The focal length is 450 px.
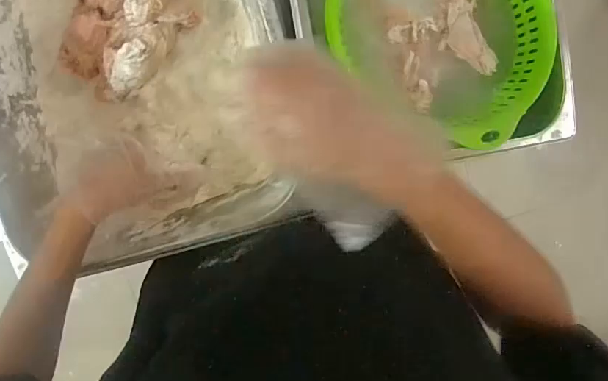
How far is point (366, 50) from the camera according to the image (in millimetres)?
425

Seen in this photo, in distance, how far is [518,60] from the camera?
42.3cm

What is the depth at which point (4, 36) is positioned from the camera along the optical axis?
41.3 centimetres

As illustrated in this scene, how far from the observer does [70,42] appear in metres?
0.454

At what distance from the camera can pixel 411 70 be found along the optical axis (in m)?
0.428

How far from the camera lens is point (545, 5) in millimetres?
369
